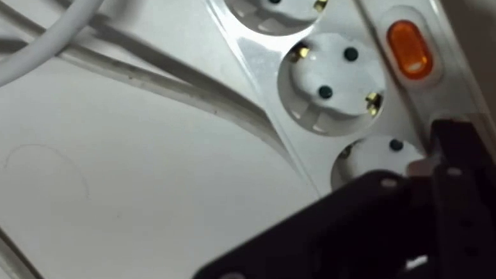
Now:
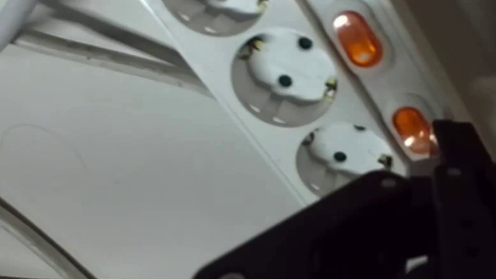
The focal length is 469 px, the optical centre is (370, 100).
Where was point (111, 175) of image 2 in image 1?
[118, 204]
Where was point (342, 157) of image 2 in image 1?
hidden
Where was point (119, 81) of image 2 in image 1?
[149, 107]
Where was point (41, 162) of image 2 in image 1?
[47, 184]
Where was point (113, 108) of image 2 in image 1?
[136, 134]
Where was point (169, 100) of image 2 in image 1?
[196, 132]
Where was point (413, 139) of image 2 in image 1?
hidden
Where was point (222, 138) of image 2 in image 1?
[243, 176]
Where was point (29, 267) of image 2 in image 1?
out of view
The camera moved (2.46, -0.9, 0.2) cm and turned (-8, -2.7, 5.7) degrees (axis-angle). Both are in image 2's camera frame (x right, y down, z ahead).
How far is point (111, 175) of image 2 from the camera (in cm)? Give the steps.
In image 1: (118, 204)
Lens distortion: small
Without the rotation = (118, 204) rotated by (8, 2.7, -5.7) degrees = (159, 158)
Disparity in x = 159 - 111 = 48 px
Pixels from centre = 159 - 370 = -211 px
Depth = (focal length * move right - pixels from centre * move ahead) / disparity = (469 * 2.46 - (-211) * 0.2) / 48 = (1153.74 - (-42.2)) / 48 = 1195.94 / 48 = 24.9 cm
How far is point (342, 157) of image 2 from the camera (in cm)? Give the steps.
In image 1: hidden, so can't triangulate
Depth by eye ~ 19.4 cm
